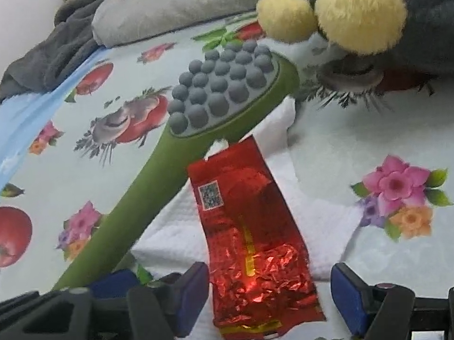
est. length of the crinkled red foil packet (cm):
10.2
